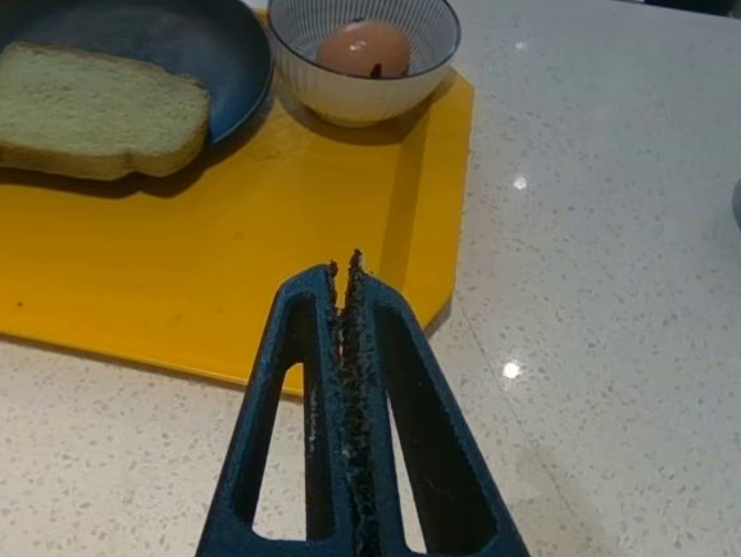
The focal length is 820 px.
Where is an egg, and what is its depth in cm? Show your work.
Pixel: (364, 49)
Opposite edges: (318, 49), (409, 49)
Span in pixels = 409 - 318 = 91 px
Real span ≈ 5.6 cm
Distance = focal length × real span / span in pixels = 820 × 5.6 / 91 = 50.5 cm
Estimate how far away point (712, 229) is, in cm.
48.1
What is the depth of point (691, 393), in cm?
41.6
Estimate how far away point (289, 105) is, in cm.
52.2
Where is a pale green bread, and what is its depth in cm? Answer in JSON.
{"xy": [80, 113], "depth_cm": 47.0}
